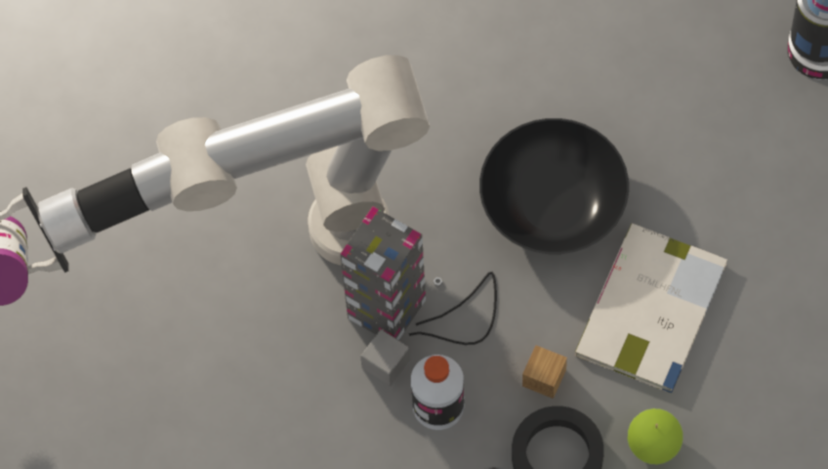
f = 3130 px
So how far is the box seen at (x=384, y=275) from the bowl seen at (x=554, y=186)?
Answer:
around 0.35 m
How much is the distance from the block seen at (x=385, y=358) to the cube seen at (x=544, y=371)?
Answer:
around 0.19 m
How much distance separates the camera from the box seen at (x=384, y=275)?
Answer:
around 3.65 m
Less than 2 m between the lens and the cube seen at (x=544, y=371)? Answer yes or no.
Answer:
no
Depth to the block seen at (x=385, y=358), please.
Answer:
around 3.78 m
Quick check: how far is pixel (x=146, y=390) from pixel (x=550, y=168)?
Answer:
around 0.58 m
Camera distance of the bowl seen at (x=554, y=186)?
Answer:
around 3.91 m
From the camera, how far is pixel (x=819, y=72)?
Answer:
around 3.94 m
